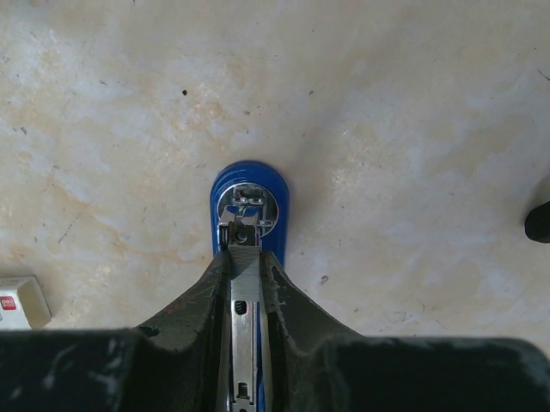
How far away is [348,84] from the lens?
0.16 metres

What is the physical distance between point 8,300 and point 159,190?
107 mm

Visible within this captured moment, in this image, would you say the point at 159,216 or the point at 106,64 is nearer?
the point at 106,64

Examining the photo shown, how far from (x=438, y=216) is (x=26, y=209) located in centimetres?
20.9

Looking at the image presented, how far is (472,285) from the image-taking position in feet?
0.62

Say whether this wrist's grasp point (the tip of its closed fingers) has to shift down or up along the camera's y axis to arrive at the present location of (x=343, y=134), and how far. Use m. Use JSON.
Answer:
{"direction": "up", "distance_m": 0.053}

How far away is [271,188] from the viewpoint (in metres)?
0.17

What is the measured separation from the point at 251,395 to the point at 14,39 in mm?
201

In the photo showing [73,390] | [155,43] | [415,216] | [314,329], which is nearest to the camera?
[73,390]

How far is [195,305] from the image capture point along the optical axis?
0.294ft

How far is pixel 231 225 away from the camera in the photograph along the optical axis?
0.15 m

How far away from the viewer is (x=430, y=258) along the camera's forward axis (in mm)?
186

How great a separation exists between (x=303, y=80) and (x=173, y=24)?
5.9 cm

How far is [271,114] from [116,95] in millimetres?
71

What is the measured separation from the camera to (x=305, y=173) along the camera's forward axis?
0.17m

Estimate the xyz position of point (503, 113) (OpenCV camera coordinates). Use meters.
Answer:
(0.095, -0.038, 0.158)

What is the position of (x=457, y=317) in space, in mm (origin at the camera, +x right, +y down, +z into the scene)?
(95, 58, 198)

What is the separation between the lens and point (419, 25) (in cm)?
14.7

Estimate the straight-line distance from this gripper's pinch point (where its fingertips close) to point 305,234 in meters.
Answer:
0.04

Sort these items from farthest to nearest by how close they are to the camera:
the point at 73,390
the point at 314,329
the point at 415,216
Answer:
the point at 415,216
the point at 314,329
the point at 73,390

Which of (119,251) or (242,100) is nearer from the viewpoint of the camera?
(242,100)

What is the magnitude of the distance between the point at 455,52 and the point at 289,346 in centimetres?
14.0

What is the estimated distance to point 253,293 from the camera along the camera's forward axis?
15.5cm

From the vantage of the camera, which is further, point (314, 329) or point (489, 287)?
point (489, 287)

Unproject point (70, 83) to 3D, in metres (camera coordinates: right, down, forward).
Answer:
(-0.093, -0.056, 0.163)

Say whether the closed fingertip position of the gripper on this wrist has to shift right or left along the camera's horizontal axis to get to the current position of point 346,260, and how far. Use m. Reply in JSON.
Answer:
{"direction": "right", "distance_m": 0.047}

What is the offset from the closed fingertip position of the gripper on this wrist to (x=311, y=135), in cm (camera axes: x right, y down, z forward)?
(2.7, -5.3, 1.7)
